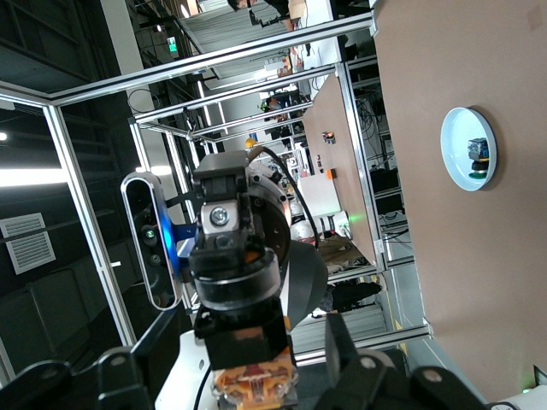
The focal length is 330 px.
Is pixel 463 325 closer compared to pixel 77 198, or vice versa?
pixel 463 325

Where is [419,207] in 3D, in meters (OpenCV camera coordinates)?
(0.471, 0.002, 1.082)

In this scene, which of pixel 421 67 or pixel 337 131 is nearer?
pixel 421 67

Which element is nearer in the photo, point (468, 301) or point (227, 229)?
point (227, 229)

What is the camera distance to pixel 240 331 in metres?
0.17

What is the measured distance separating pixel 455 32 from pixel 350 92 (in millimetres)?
1146

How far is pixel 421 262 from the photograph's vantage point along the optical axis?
1179 millimetres

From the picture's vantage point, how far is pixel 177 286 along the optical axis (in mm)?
275

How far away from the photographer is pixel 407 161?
109.6 cm

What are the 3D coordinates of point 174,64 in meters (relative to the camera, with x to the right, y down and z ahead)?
(-0.346, -0.488, 1.130)

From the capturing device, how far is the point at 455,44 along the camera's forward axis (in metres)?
0.69

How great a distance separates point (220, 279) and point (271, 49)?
112.6cm

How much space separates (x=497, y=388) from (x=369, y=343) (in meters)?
0.52

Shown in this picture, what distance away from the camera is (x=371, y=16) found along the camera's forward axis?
1.09 meters

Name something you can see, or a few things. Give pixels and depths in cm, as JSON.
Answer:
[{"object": "switch", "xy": [255, 379], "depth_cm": 17.8}]

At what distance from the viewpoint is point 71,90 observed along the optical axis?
1147mm

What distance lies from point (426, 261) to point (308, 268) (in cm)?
86.3

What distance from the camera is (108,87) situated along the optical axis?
1.15 m
